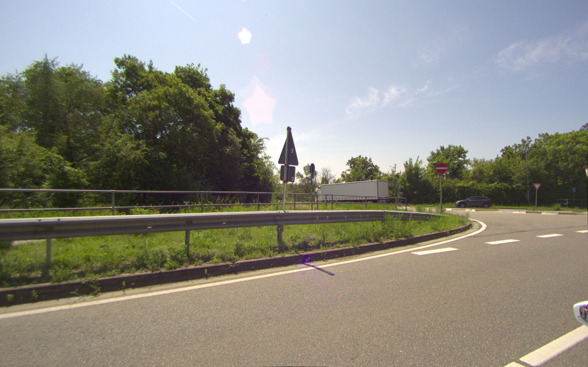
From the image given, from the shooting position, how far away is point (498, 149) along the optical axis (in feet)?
168

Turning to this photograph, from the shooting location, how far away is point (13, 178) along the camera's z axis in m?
14.4

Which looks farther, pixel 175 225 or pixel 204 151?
pixel 204 151

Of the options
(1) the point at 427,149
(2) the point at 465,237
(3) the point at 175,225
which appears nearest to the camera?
(3) the point at 175,225

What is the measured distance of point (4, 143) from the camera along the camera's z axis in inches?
496

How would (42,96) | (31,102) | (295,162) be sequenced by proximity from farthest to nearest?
(31,102), (42,96), (295,162)

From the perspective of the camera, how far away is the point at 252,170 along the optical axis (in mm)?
27520

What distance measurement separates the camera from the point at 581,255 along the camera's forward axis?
678 centimetres

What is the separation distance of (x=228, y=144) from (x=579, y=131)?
53216mm

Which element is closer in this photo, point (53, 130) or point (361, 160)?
point (53, 130)

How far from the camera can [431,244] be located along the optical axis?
7713 millimetres

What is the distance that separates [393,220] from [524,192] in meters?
45.8

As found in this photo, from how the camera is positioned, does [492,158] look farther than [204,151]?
Yes

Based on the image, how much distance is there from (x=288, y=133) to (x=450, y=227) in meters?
7.14

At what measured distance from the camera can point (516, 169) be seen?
42735mm

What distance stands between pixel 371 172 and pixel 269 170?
3948cm

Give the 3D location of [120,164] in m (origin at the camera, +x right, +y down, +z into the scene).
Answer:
(-9.57, -1.09, 16.43)

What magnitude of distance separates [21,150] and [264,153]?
21.6 m

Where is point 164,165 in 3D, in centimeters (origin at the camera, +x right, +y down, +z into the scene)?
(-900, -130, 2058)

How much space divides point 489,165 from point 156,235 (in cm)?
4990

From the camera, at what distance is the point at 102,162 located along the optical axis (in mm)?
16380

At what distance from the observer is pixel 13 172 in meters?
14.8

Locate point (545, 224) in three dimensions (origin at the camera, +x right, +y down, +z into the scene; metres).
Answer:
(10.21, 1.55, 12.35)
